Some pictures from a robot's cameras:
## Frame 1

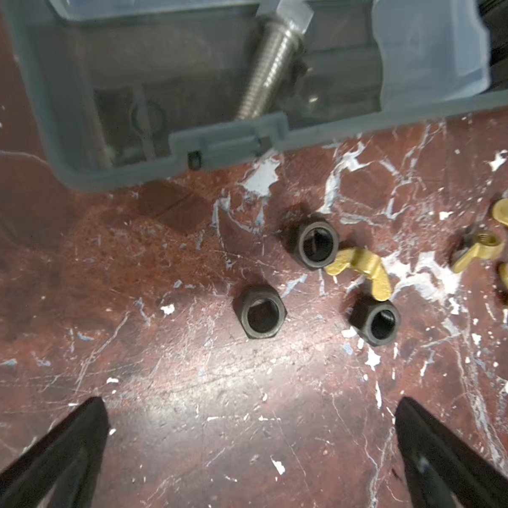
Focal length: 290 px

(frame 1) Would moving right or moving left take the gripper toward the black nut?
Right.

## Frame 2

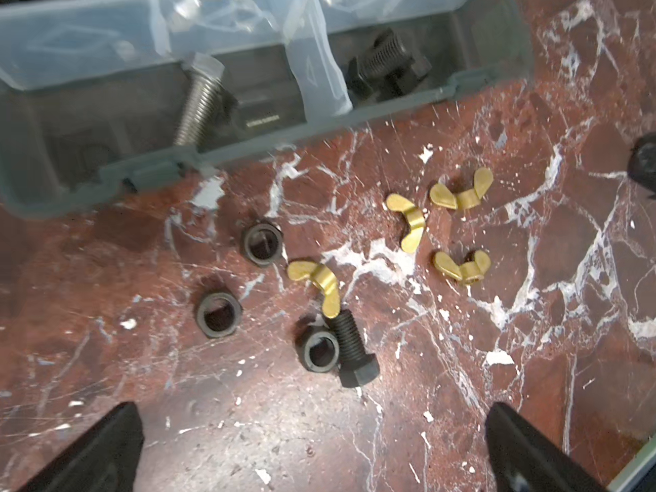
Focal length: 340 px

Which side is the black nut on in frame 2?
Left.

